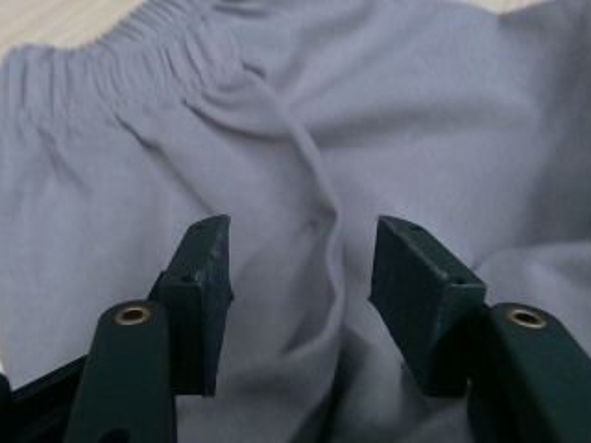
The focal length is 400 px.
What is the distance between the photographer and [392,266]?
92mm

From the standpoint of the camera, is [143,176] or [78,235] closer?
[78,235]

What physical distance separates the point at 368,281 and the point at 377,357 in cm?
2.7

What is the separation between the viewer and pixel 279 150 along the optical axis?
6.47 inches

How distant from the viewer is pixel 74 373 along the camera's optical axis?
0.206ft

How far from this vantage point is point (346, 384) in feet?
0.333

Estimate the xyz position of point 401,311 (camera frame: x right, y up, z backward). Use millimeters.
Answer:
(22, -19, -86)

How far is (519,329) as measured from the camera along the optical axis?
65 mm

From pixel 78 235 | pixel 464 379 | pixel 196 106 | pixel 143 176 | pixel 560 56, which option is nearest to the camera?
pixel 464 379

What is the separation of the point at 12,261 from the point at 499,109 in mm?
203

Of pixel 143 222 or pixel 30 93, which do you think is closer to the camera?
pixel 143 222

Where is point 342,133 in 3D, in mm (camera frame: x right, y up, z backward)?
(20, 38, -175)

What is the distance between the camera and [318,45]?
8.00 inches

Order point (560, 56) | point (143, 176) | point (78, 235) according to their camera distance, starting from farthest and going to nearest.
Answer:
point (560, 56)
point (143, 176)
point (78, 235)

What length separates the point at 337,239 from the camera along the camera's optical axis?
13.3 cm

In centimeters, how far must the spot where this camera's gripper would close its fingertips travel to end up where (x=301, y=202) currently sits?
3.8

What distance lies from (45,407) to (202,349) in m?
0.026

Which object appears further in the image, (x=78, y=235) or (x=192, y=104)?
(x=192, y=104)

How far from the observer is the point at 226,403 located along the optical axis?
0.315 feet

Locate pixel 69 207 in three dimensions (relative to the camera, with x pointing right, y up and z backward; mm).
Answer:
(-82, 5, -139)

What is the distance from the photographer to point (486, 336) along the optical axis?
0.067 metres

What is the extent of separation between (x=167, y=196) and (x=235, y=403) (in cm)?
8.2

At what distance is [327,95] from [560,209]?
10.6 cm

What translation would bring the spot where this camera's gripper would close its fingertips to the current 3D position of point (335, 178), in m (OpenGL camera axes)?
(0.014, 0.025, -0.049)

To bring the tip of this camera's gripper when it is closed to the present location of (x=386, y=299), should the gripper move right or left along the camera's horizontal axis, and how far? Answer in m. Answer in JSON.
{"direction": "right", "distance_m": 0.019}

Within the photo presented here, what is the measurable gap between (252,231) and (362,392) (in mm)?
63

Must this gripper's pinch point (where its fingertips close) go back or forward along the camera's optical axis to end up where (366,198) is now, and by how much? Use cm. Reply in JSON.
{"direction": "forward", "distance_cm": 4.2}
